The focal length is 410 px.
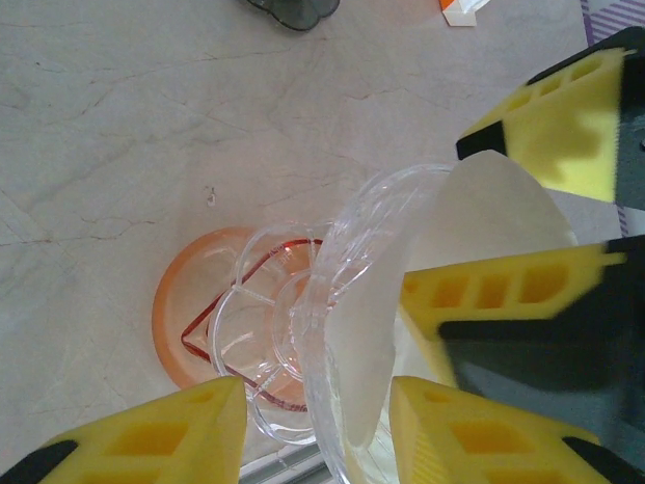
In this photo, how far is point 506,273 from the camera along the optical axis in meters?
0.096

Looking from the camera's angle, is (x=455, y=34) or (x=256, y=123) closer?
(x=256, y=123)

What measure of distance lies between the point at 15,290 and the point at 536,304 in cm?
21.8

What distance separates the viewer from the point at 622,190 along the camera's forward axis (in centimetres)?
15.5

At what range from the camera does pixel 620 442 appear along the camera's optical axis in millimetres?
86

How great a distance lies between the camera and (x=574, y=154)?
0.152 metres

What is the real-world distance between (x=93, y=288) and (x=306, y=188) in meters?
0.148

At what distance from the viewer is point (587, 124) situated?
144 mm

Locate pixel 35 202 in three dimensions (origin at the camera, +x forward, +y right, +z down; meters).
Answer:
(0.197, -0.142, -0.020)

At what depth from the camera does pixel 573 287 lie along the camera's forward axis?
0.081 meters

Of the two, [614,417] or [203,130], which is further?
[203,130]

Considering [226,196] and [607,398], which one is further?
[226,196]

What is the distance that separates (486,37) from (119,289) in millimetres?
440

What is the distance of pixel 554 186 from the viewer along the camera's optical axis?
0.538 feet

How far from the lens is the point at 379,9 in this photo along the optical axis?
0.350m

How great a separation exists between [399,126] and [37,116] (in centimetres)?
25.9

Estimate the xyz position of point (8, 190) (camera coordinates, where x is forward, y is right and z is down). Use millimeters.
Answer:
(192, -151, -25)

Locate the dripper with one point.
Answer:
(330, 294)
